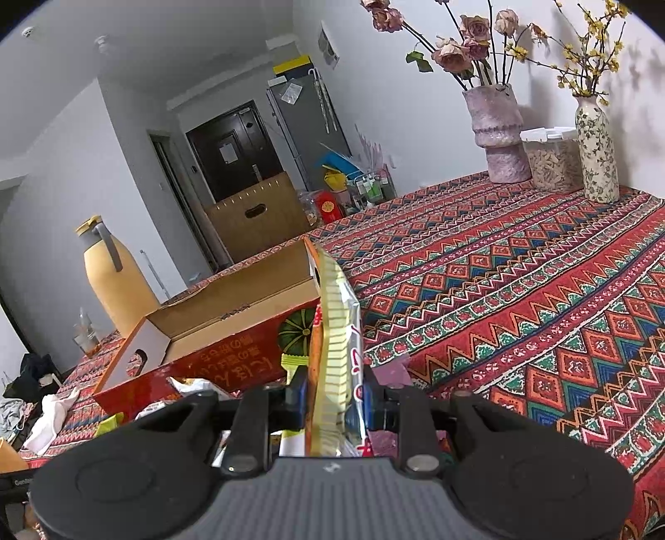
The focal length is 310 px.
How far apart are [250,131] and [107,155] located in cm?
259.0

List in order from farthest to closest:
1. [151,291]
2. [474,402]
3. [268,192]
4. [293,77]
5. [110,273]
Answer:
[293,77] → [268,192] → [151,291] → [110,273] → [474,402]

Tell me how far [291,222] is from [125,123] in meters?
2.61

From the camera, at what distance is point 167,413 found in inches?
2.99

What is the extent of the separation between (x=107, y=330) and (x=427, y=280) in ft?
11.84

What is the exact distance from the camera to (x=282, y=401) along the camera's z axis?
0.10 m

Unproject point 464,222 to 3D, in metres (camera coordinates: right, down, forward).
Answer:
(0.225, -0.133, 0.489)

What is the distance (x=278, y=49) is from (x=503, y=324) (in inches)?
160.09

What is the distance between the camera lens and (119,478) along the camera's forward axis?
4.2 centimetres

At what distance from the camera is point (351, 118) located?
7.328ft

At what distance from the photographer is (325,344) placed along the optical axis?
4.99 inches

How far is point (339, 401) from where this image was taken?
11.2 cm

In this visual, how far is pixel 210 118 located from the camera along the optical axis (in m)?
3.90

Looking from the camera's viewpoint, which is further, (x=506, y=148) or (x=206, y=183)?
(x=206, y=183)

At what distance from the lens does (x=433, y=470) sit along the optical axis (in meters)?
0.05

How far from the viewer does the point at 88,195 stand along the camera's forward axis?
7.150 ft

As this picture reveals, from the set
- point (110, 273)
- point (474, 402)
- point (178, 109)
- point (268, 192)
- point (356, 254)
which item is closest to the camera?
point (474, 402)

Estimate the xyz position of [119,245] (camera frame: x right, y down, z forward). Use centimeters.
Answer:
(-52.1, -13.2, 61.0)

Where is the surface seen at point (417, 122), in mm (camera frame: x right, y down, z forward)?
(385, -825, 1231)

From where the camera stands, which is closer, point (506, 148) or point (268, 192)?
point (506, 148)

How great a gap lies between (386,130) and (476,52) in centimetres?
136.3

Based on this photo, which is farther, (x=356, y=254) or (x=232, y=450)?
(x=356, y=254)

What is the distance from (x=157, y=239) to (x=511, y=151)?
9.401ft
